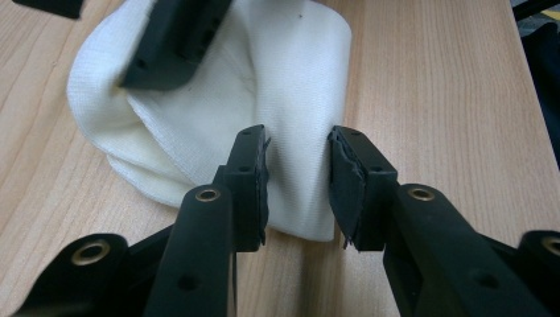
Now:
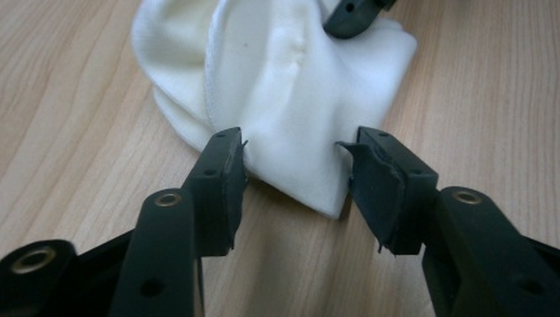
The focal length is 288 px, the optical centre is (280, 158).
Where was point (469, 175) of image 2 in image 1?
hidden
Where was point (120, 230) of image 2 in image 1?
hidden
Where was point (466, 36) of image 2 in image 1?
[386, 52]
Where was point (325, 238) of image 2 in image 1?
[265, 267]
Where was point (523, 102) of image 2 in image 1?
[440, 110]
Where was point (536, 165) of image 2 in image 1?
[456, 169]
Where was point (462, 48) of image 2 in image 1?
[383, 63]
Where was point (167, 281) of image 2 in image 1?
on the gripper
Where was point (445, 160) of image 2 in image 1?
hidden
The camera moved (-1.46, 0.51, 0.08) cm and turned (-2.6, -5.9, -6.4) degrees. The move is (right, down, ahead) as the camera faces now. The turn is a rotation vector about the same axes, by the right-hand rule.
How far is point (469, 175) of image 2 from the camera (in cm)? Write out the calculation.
Match in image 1: hidden, so can't triangulate
Depth ≈ 10.8 cm
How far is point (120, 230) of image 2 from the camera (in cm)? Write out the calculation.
Match in image 1: hidden, so can't triangulate
Depth ≈ 10.6 cm
